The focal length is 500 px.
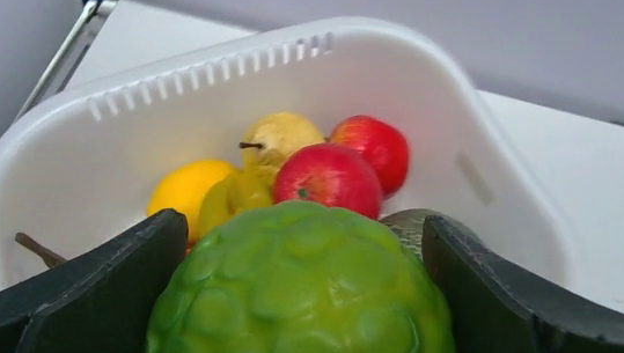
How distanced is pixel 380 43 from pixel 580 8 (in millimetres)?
207

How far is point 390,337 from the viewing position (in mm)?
96

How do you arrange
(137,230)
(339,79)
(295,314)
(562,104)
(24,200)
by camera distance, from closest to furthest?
(295,314), (137,230), (24,200), (339,79), (562,104)

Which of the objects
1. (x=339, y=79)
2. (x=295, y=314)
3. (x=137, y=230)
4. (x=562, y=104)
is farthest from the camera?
(x=562, y=104)

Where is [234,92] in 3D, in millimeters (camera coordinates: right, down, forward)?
(-58, -63, 375)

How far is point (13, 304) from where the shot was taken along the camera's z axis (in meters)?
0.08

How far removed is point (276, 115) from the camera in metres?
0.40

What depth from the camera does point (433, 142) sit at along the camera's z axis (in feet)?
1.37

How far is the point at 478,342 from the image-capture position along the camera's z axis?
9.7 cm

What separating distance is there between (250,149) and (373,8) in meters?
0.22

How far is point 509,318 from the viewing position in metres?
0.08

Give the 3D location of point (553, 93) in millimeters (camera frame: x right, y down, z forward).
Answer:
(267, -92, 544)

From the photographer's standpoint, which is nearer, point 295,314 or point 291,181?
point 295,314

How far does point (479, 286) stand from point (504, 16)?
0.44 m

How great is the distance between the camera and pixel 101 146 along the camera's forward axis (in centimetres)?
35.4

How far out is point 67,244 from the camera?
367 millimetres

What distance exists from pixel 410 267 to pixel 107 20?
0.54m

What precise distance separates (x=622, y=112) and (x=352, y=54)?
0.35 metres

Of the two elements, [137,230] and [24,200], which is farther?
[24,200]

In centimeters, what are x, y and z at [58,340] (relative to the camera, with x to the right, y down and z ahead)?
(-4.0, 2.6, 8.0)

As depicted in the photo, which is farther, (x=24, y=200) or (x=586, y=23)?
(x=586, y=23)

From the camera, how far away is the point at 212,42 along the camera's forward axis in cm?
55.2

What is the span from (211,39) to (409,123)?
9.99 inches
